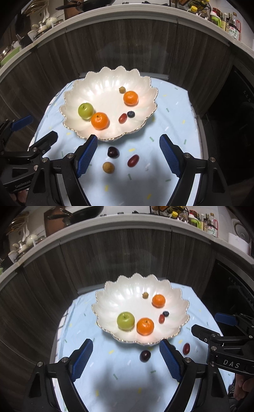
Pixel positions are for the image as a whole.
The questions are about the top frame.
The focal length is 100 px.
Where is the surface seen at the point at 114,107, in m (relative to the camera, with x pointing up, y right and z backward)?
(0.004, -0.042, -0.306)

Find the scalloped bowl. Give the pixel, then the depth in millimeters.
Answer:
[79,89], 315 millimeters

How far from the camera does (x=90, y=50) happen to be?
17.68 inches

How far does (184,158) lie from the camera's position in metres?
0.066

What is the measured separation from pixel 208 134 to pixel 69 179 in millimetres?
856

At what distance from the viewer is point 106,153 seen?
0.730 ft

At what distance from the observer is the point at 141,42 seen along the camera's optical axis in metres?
0.391

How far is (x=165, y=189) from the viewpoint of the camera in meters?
0.152

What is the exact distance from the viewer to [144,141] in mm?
237

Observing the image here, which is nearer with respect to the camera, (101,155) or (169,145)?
(169,145)

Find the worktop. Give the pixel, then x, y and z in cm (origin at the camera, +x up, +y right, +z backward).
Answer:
(171, 111), at (-0.7, 13.7, -29.1)

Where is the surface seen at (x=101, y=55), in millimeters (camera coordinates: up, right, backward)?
(297, -151, -476)

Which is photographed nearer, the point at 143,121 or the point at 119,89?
the point at 143,121

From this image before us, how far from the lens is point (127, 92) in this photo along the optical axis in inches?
11.64

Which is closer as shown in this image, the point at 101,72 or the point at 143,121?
the point at 143,121

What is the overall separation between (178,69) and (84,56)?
54.6cm

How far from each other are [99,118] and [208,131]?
31.21 inches

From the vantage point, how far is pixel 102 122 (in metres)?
0.241

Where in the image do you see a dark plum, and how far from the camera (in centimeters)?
(113, 152), 20.4 centimeters

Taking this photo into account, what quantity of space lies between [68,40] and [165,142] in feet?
2.154

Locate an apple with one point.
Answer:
(86, 110)
